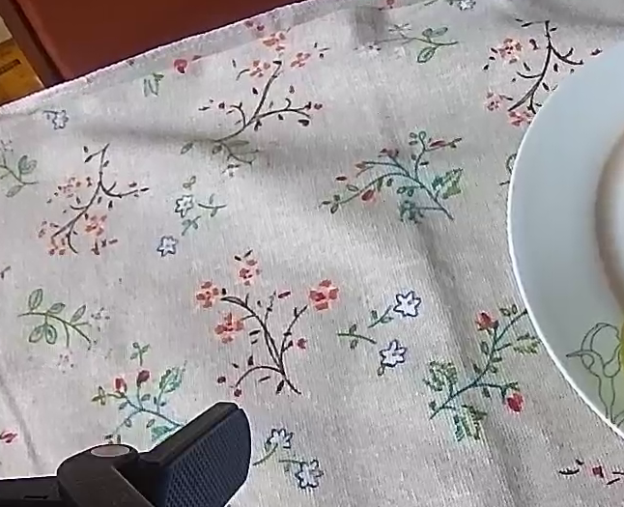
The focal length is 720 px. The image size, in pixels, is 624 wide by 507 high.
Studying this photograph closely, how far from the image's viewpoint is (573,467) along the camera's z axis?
0.197 meters

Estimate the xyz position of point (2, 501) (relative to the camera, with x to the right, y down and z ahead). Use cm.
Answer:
(-4.6, 3.5, 9.3)

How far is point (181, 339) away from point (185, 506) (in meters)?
0.147

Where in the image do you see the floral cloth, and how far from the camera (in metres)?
(211,250), 0.279 metres

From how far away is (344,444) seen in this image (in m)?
0.221

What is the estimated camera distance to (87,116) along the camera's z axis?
33.8 centimetres

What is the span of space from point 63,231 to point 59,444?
0.099 meters

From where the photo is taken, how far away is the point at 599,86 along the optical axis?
0.838 ft

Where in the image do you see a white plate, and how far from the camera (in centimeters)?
(560, 240), 22.6 centimeters

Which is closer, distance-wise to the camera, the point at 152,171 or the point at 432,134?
the point at 432,134

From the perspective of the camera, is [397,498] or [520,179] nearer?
[397,498]

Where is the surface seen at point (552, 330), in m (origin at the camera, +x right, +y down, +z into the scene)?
(0.071, 0.023, 0.206)

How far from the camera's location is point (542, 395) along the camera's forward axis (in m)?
0.212

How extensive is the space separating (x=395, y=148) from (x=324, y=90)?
0.046m

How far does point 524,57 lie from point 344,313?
0.130m

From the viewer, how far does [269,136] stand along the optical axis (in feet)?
0.991

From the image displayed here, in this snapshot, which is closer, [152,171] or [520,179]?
[520,179]

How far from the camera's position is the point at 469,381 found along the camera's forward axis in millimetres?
219

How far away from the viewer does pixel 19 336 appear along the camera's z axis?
28.2 cm
